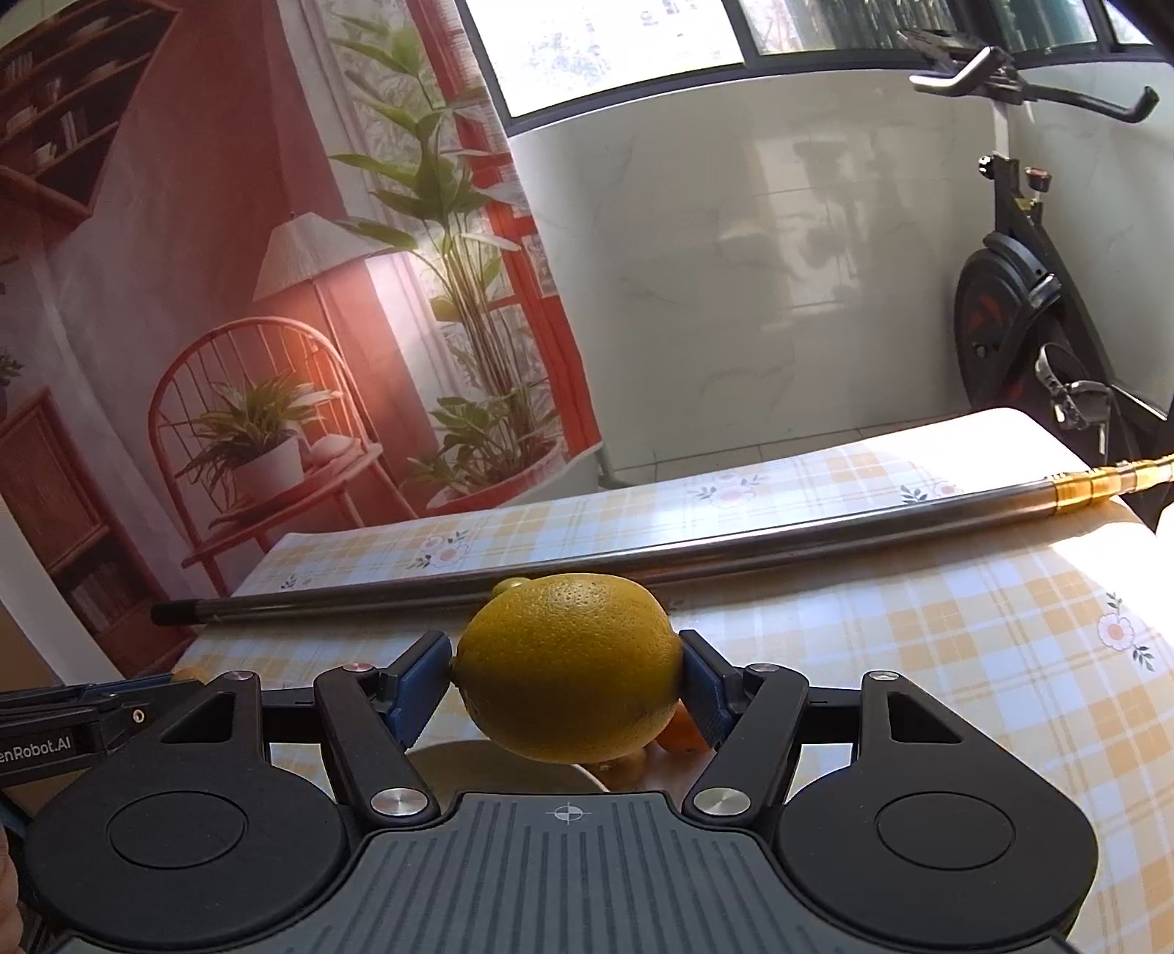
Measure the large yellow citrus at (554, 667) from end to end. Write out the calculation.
Real size: about 5.3 cm
Endpoints: (453, 667), (681, 667)
Apparent size = 681 - 453 = 228 px
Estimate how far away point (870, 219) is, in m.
1.075
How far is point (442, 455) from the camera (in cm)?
112.9
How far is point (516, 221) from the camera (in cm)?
105.4
